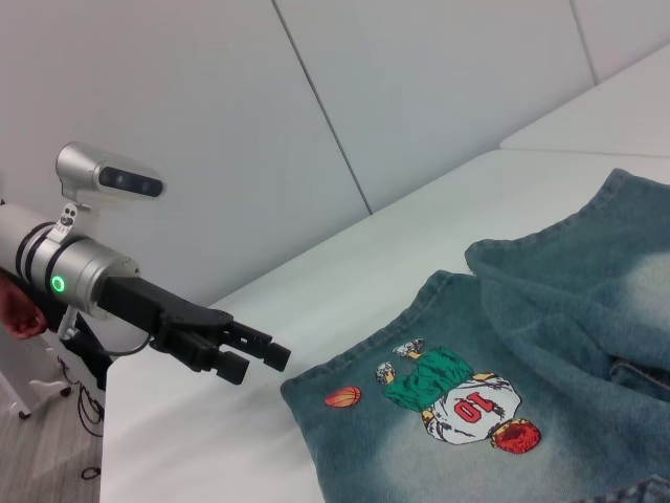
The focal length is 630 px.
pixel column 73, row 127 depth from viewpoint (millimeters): 747
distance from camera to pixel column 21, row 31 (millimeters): 704
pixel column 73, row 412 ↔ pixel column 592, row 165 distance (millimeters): 2245
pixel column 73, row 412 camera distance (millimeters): 2396
